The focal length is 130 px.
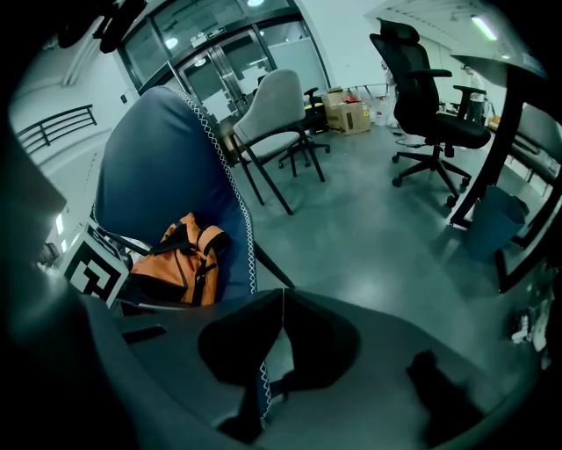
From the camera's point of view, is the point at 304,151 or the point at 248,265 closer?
the point at 248,265

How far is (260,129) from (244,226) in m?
0.528

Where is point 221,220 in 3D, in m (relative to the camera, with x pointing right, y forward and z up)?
(-0.158, 0.312, 0.014)

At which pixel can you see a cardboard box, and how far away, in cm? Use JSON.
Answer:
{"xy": [347, 112], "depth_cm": 148.6}

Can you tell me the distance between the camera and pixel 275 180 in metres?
1.396

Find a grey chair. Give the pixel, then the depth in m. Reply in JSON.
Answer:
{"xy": [277, 113], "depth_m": 0.521}

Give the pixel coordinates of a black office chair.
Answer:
[430,97]

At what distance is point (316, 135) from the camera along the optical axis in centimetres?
215.0

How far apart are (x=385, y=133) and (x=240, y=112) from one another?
2.568 m

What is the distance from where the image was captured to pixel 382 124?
1707 mm

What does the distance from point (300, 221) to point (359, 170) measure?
2.375 ft

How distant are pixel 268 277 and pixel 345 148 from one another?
5.310 ft

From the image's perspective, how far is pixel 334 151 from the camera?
1.437 m

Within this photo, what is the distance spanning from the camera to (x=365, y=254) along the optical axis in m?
0.569

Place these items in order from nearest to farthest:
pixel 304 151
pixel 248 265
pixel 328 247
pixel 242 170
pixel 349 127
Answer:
pixel 248 265, pixel 328 247, pixel 304 151, pixel 349 127, pixel 242 170

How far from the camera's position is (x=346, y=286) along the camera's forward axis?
0.514 m

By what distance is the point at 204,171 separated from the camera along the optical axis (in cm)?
23.1

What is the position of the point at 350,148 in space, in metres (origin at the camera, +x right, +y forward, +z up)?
(0.786, 1.379, 0.934)

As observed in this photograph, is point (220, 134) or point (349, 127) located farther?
point (220, 134)

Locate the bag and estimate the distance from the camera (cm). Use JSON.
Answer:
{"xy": [179, 264], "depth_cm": 23.1}

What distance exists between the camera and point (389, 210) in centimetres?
66.2
